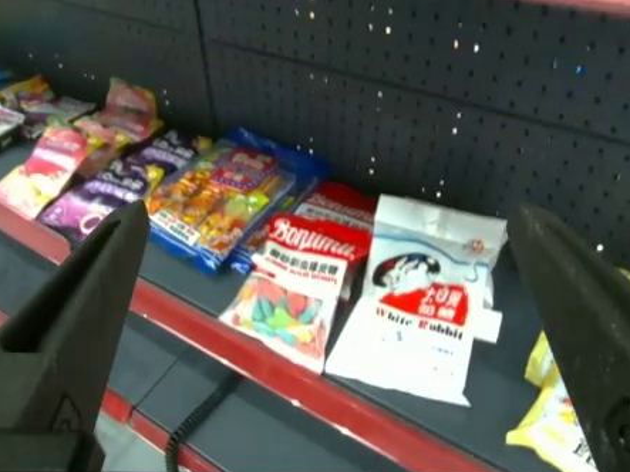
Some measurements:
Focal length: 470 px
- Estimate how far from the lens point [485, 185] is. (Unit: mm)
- 602 mm
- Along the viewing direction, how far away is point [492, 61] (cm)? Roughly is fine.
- 51 cm
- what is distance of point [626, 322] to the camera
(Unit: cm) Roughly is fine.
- 9 cm
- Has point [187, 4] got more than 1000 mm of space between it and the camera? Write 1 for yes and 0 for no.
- 0
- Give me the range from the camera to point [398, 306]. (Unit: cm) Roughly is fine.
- 49 cm
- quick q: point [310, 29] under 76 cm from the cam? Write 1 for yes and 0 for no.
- 1
